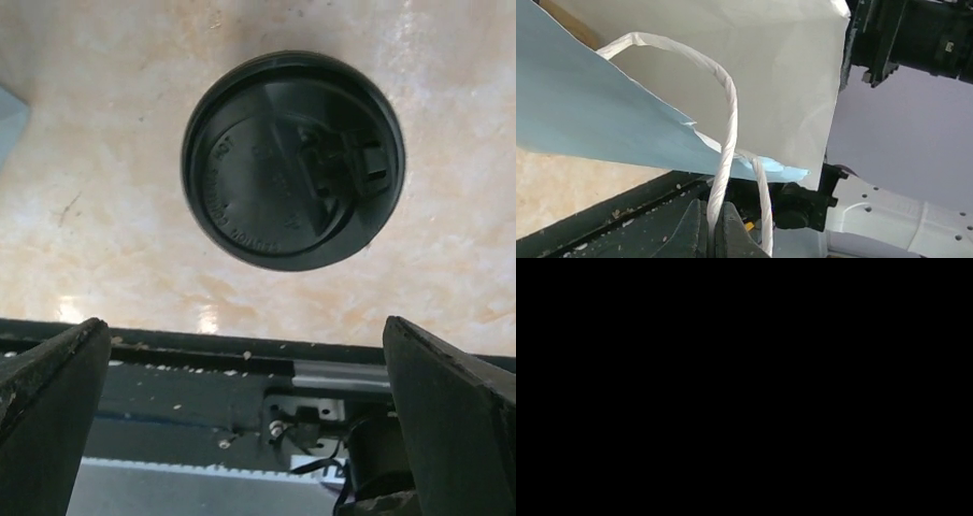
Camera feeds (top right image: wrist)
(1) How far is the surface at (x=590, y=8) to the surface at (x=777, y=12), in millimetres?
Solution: Approx. 164mm.
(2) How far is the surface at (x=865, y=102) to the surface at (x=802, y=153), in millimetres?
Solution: Approx. 640mm.
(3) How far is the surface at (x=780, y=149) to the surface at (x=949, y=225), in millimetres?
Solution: Approx. 337mm.
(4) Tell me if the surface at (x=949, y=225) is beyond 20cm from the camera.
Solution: Yes.
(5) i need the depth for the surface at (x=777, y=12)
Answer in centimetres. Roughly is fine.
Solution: Approx. 28cm.
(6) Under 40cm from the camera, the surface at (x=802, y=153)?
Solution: Yes.
